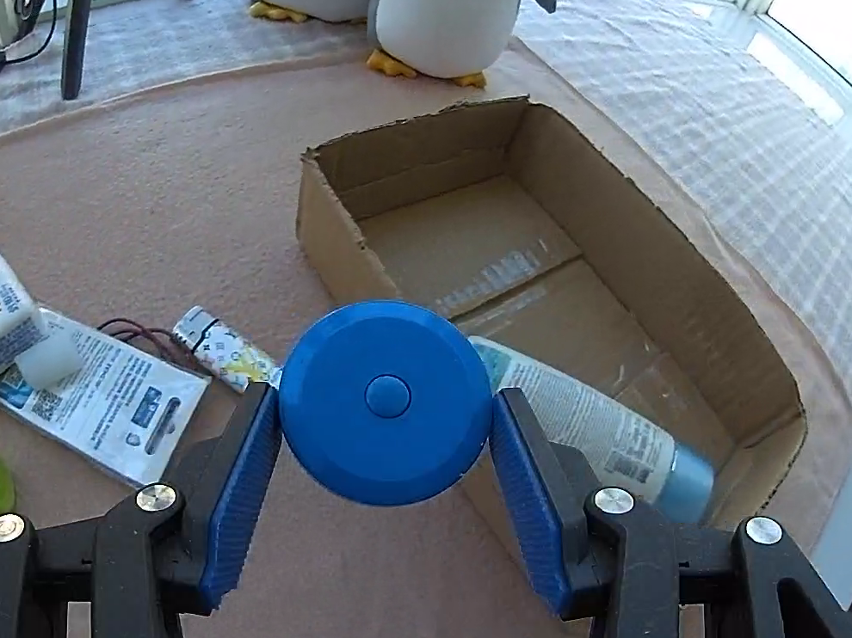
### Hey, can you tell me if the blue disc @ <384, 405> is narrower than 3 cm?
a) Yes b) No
b)

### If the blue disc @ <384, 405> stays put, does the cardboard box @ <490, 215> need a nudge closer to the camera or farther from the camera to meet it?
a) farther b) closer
b)

